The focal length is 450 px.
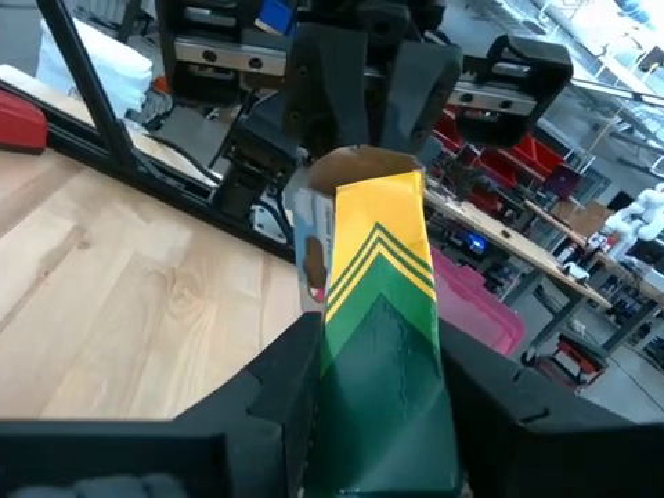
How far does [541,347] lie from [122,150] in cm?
343.9

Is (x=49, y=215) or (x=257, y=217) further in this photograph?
(x=257, y=217)

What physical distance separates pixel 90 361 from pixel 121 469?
0.315 m

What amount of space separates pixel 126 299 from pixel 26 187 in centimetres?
16.5

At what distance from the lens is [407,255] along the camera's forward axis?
0.359 ft

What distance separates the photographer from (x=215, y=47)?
0.190 metres

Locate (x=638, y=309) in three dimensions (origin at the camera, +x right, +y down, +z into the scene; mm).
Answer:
(2295, 452, 3384)

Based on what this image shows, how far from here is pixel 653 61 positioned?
426.5cm

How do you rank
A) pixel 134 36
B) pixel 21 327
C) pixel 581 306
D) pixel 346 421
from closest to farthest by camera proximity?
1. pixel 346 421
2. pixel 21 327
3. pixel 134 36
4. pixel 581 306

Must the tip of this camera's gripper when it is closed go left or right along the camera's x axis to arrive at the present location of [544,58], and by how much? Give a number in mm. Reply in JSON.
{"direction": "right", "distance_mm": 85}

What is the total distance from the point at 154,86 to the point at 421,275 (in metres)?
3.119

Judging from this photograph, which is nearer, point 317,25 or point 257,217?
point 317,25

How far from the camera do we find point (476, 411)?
0.070m

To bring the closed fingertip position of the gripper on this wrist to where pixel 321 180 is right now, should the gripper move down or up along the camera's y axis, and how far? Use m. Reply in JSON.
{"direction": "up", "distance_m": 0.041}

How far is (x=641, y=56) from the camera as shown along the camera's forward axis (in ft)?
14.094

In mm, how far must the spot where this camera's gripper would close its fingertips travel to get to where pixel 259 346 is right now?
333

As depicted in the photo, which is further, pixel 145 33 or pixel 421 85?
pixel 145 33

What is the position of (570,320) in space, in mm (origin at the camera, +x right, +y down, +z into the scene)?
(1735, 520, 3284)

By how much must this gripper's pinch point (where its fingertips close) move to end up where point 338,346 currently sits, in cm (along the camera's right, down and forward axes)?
(-0.7, 0.1, -1.5)

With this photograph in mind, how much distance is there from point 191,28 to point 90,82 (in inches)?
14.42

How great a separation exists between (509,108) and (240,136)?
14.44 inches

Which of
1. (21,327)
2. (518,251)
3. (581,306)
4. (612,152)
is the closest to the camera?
(21,327)

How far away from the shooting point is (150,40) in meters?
2.458

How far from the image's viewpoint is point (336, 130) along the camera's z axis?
0.176 m

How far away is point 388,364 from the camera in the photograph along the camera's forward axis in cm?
8.6

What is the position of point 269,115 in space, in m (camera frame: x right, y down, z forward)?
(-0.074, -0.156, 0.522)

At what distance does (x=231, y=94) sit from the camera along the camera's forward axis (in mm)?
219
